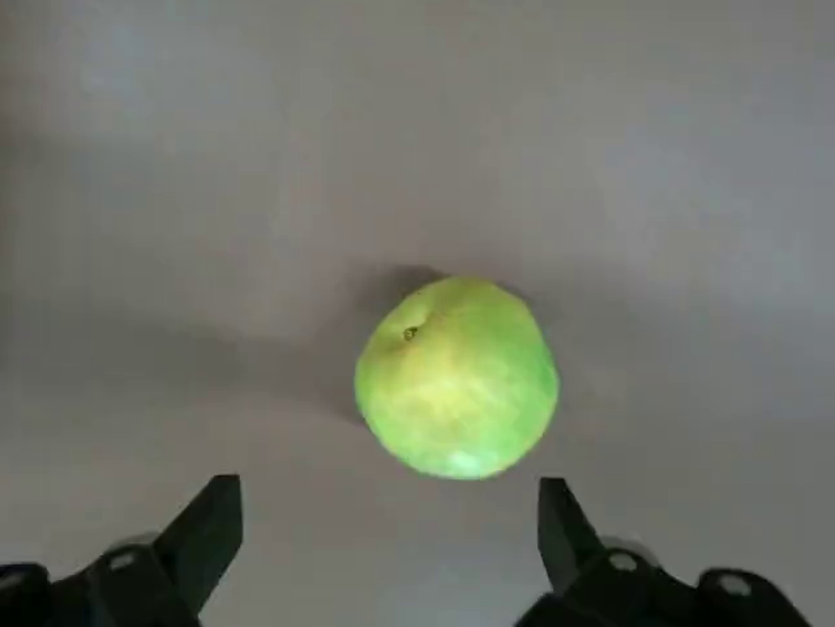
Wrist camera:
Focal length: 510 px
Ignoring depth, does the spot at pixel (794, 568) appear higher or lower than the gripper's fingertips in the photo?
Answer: lower
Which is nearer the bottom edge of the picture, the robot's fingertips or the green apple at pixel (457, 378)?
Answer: the robot's fingertips
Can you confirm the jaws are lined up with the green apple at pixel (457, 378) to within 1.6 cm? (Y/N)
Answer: N
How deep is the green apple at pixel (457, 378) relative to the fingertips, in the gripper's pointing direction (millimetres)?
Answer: 32 mm
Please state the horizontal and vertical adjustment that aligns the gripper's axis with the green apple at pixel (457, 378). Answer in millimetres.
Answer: right: 21 mm; up: 26 mm
